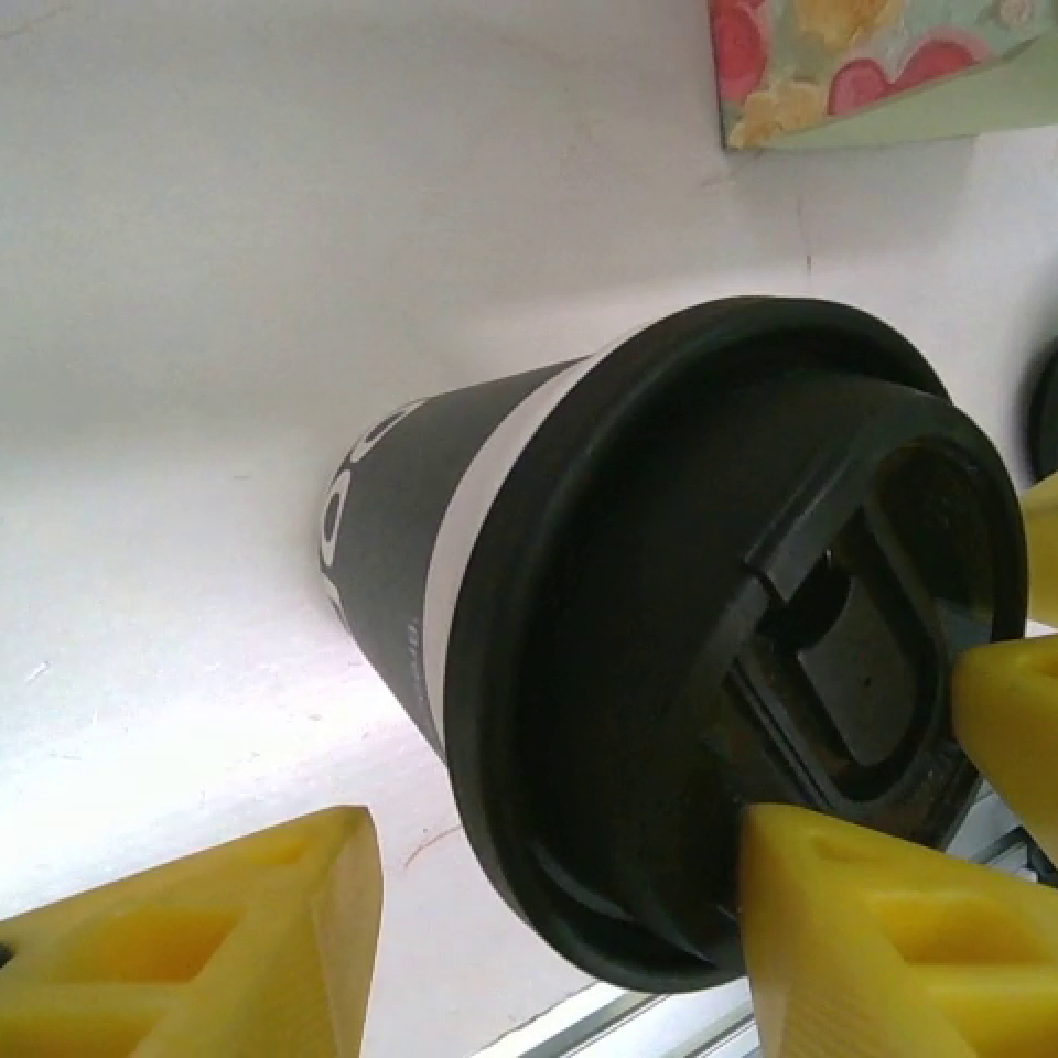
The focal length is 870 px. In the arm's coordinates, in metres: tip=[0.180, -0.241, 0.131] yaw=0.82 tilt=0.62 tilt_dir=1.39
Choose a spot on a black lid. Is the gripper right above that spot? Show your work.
Black lid: pixel (719, 664)
Where the gripper would land: (557, 850)
Gap right in the picture ≈ 0.008 m
Gap up in the picture ≈ 0.024 m
Picture right, in the arm's axes = (cos(yaw), sin(yaw)) = (cos(0.82), sin(0.82)) = (0.682, 0.731)
Picture up, in the arm's axes = (-sin(yaw), cos(yaw)) = (-0.731, 0.682)
Move = gap right × picture right + gap up × picture up = 0.008 × (0.682, 0.731) + 0.024 × (-0.731, 0.682) = (-0.012, 0.022) m
Goal = tip + move = (0.180, -0.241) + (-0.012, 0.022) = (0.168, -0.219) m
Distance to move = √((-0.012)² + 0.022²) = 0.025 m
Lined up (within 0.02 m)? 0.025 ≥ 0.02, so no
